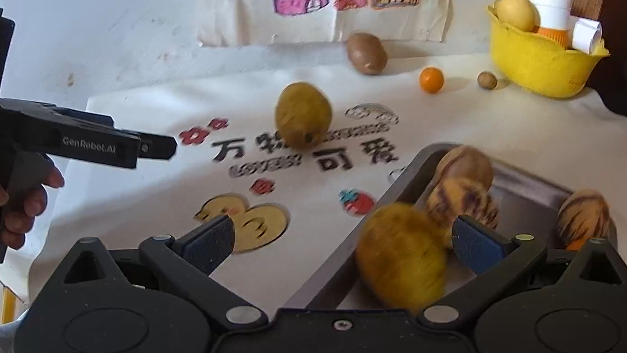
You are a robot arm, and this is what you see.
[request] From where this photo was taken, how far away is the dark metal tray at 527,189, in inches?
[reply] 11.1 in
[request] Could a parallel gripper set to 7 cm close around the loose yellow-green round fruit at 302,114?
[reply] yes
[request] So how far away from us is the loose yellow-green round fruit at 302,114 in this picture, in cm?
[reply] 28.9 cm
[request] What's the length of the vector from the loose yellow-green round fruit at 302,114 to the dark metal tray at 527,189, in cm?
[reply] 21.9 cm
